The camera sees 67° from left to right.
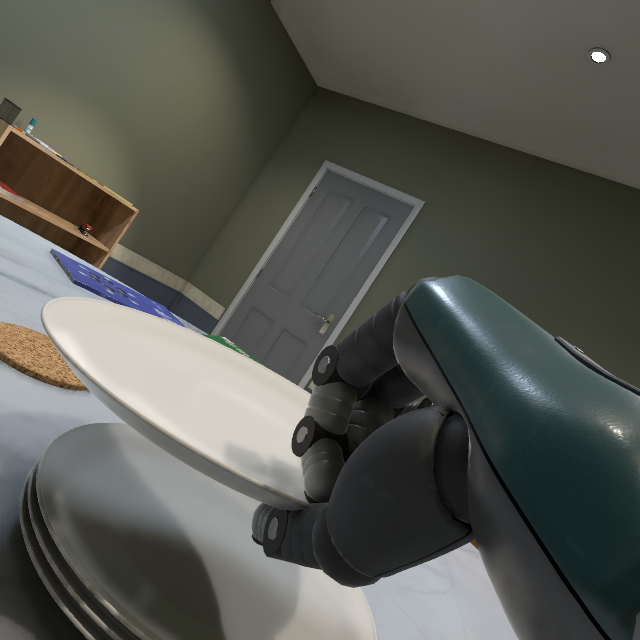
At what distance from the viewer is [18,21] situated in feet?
7.406

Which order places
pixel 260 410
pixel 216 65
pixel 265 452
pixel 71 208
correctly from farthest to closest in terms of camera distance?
pixel 216 65 → pixel 71 208 → pixel 260 410 → pixel 265 452

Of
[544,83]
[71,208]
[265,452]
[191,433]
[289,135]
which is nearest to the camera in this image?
[191,433]

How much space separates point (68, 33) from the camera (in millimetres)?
2431

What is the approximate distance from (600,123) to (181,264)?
9.431 ft

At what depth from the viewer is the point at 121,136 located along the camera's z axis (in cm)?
289.0

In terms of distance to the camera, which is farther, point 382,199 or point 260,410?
point 382,199

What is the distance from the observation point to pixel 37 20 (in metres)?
2.310

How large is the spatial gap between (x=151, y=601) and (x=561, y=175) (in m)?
3.269

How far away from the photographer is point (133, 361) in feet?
0.764

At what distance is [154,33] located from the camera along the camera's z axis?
9.012 feet

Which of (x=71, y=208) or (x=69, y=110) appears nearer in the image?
(x=69, y=110)

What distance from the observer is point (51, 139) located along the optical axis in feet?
8.558

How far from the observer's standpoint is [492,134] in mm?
3074

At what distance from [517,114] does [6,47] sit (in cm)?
266.5

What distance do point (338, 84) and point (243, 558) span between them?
3925 millimetres

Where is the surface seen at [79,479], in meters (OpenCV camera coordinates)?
(-0.120, 0.080, 0.240)

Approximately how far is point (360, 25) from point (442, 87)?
61.4 cm

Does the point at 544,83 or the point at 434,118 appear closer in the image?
the point at 544,83

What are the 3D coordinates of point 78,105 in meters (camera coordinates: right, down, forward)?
(-1.324, -1.176, 2.628)

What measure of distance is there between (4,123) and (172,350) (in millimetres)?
2467

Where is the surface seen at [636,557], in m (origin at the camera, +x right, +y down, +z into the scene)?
(0.041, 0.030, 0.061)

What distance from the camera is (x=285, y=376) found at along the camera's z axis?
10.788 ft
